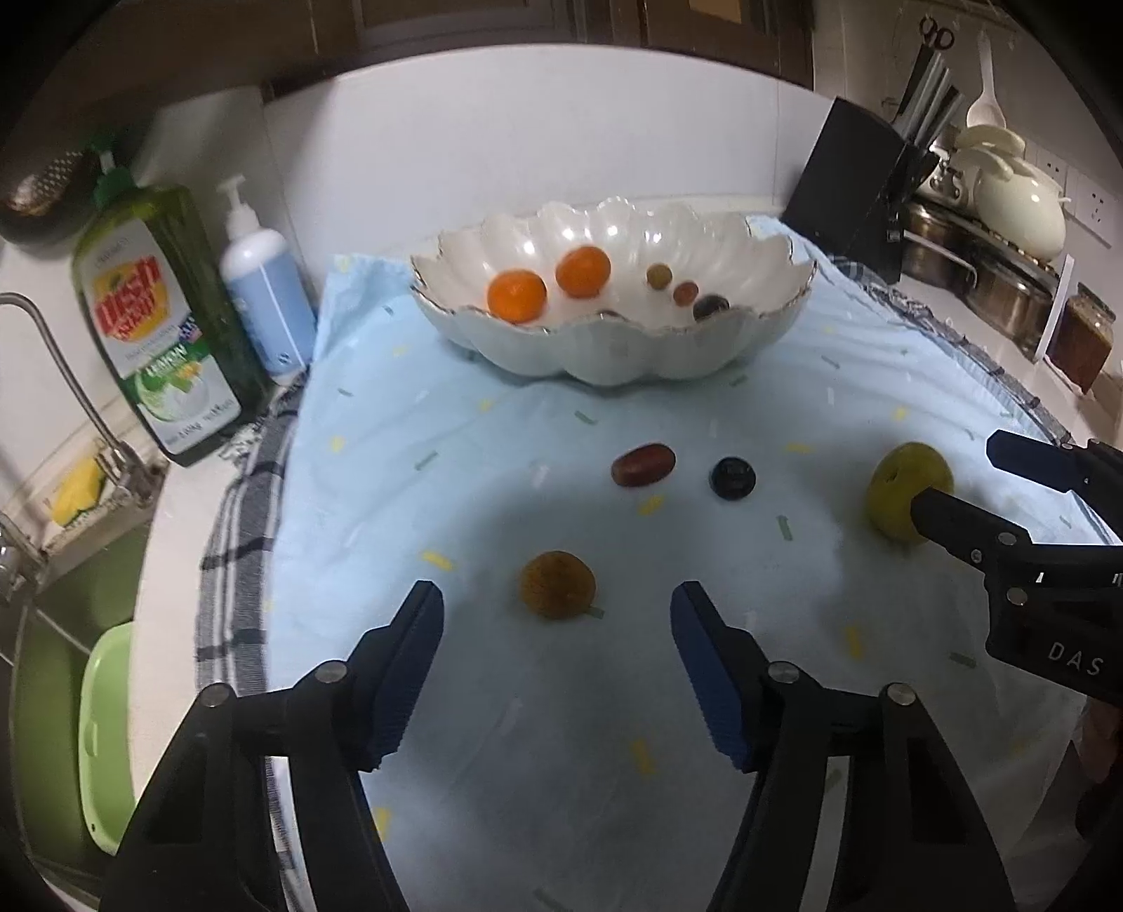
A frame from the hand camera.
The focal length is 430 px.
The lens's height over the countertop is 15.4 centimetres.
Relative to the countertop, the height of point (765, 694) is 7.3 centimetres.
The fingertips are 3.4 centimetres off the countertop.
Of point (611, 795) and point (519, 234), point (519, 234) is higher.
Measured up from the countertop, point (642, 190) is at 6.4 centimetres.
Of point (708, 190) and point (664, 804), point (664, 804) is lower.
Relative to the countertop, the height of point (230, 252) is 12.2 centimetres.
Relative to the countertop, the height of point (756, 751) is 7.6 centimetres.
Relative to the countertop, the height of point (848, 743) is 7.6 centimetres.
